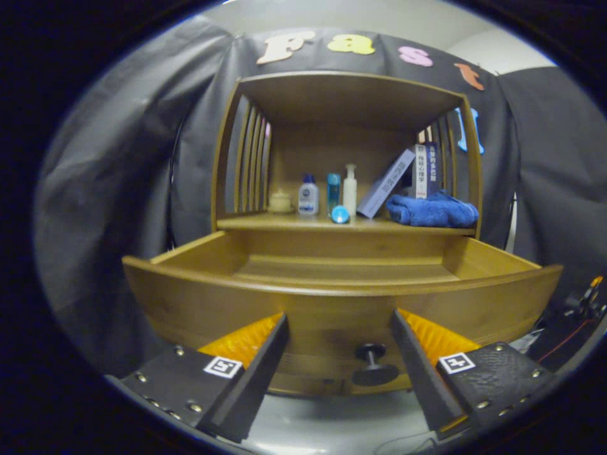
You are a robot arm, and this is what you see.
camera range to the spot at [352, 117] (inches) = 22.8
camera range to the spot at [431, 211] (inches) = 13.3
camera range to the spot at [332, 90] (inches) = 16.3
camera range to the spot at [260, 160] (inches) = 24.6
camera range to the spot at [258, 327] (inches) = 4.6
